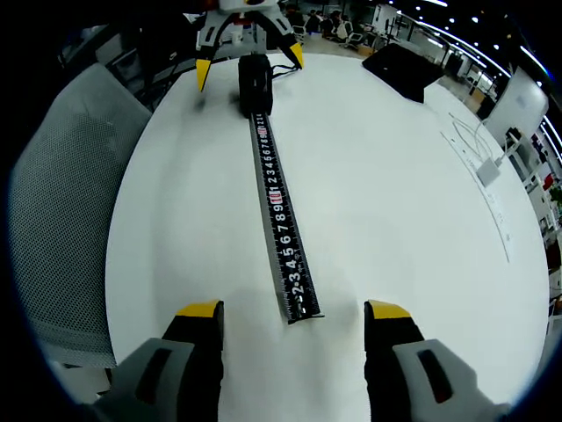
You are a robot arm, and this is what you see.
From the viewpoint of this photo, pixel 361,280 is 14.3 cm away.
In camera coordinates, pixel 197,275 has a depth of 14.1 cm.
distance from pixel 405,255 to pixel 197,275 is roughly 19.3 cm
